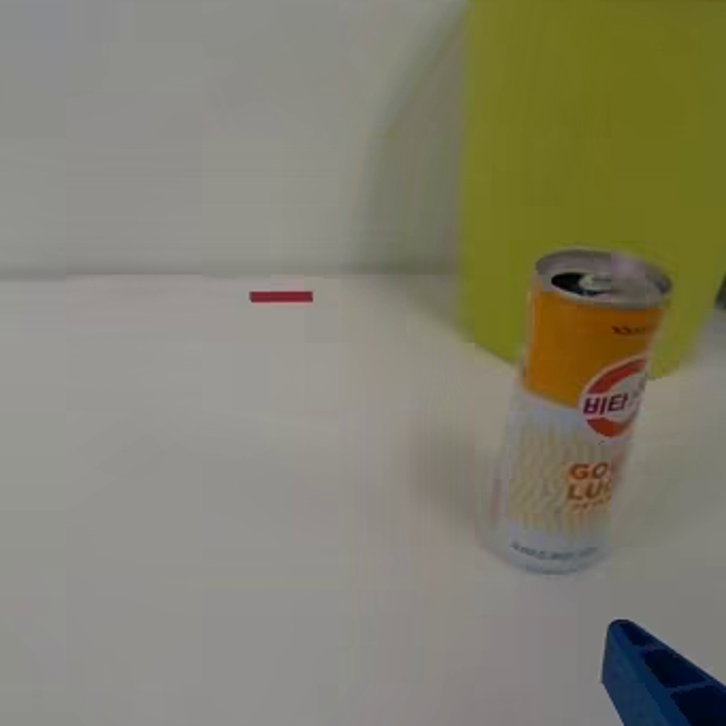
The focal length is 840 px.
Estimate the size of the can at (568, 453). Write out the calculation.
True size ≈ 13.8 cm
Opposite edges: (546, 569), (608, 252)
Size in the image = √((608 - 546)² + (569 - 252)²) = 323 px
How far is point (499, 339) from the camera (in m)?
0.535
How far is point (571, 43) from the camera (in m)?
0.411
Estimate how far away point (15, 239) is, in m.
0.623
